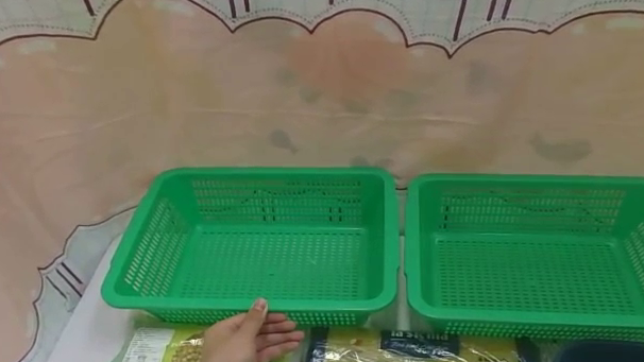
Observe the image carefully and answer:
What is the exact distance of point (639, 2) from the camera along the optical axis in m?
0.515

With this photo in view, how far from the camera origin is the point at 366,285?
2.251 feet

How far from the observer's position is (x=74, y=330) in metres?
0.672

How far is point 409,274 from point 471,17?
0.310 meters

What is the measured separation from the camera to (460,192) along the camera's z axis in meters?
0.733

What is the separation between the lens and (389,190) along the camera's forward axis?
69.8 cm

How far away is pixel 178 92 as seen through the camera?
0.655 m

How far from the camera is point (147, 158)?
2.396 feet

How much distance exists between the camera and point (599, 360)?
0.542 m

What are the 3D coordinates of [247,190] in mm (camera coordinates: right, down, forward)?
(-111, 18, 778)

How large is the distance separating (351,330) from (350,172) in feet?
0.830

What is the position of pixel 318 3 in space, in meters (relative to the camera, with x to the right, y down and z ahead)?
(-0.002, -0.197, 0.554)

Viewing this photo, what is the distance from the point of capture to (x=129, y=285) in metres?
0.627

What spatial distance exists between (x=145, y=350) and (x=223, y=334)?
0.136 meters

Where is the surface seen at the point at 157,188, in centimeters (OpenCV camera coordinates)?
(-22.7, 1.4, 72.4)

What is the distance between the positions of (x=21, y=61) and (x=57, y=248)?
0.270 m

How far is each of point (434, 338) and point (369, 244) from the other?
0.633 feet
